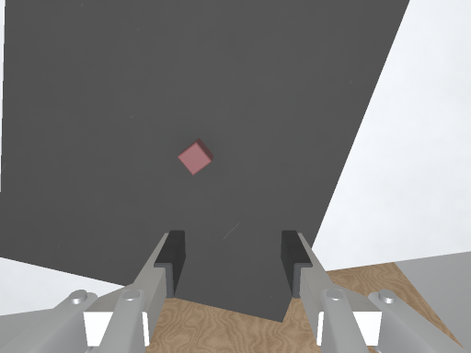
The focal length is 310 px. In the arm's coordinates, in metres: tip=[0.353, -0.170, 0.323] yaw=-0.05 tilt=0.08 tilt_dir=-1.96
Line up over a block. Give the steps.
Block: pixel (196, 156)
Spot straight below the gripper: (239, 135)
Gap right in the image ≈ -0.049 m
Gap up in the image ≈ -0.019 m
Image right, in the arm's axes = (cos(yaw), sin(yaw)) = (cos(-0.05), sin(-0.05)) = (0.999, -0.050)
Image up, in the arm's axes = (-sin(yaw), cos(yaw)) = (0.050, 0.999)
Move = gap right · image right + gap up · image up = -0.049 · (0.999, -0.050) + (-0.019) · (0.050, 0.999) = (-0.050, -0.017) m
Goal = tip + move = (0.353, -0.170) + (-0.050, -0.017) = (0.303, -0.187) m
Length of the move = √((-0.050)² + (-0.017)²) = 0.053 m
Already lined up (within 0.02 m)? 0.053 ≥ 0.02, so no
